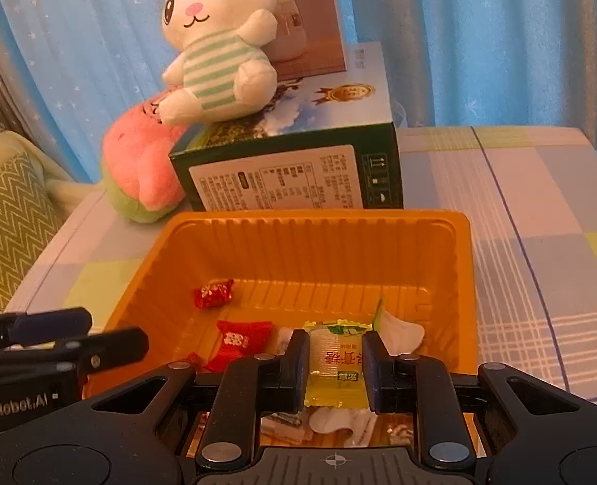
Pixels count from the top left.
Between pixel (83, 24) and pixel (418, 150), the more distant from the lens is pixel (83, 24).
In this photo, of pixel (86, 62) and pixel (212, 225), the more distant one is pixel (86, 62).
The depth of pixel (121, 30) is 69 centimetres.
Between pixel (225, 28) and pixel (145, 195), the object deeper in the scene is pixel (145, 195).
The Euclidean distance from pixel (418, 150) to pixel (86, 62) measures 89 centimetres.
